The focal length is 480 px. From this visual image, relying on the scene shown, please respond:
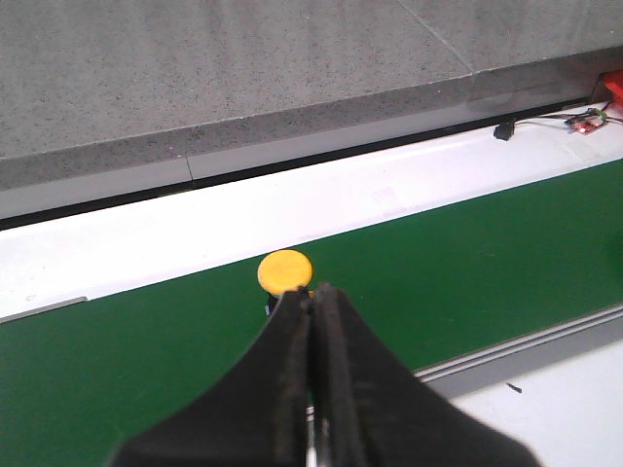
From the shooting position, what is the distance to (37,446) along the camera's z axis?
0.325 meters

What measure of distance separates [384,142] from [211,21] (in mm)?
337

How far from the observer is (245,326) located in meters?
0.384

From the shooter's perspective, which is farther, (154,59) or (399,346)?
(154,59)

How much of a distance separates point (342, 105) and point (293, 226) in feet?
0.515

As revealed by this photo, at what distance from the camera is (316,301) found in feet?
0.368

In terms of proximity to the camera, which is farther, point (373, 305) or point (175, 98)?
point (175, 98)

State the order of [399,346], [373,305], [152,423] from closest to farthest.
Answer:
1. [152,423]
2. [399,346]
3. [373,305]

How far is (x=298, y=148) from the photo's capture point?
619mm

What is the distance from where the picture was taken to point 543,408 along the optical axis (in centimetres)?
39.3

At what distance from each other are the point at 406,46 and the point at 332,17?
145 mm

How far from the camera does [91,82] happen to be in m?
0.624

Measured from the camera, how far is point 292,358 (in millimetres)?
85

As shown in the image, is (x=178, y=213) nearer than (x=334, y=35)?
Yes

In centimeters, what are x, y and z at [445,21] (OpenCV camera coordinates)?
(19.6, -28.0, 70.8)

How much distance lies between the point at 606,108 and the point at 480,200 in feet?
1.182

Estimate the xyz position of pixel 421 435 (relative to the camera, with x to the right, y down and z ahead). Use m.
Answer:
(0.014, 0.029, 0.062)

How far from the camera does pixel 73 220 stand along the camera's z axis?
57.9 centimetres

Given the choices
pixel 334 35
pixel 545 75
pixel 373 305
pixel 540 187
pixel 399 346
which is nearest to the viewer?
pixel 399 346

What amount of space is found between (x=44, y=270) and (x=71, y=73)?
0.279 meters

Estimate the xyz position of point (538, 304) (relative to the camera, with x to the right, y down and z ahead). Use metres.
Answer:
(0.180, 0.073, 0.383)

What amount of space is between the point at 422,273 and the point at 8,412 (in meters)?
0.332

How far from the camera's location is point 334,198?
583 millimetres
